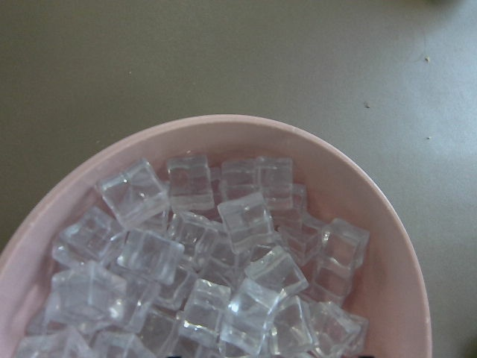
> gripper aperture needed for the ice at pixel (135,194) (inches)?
1.0
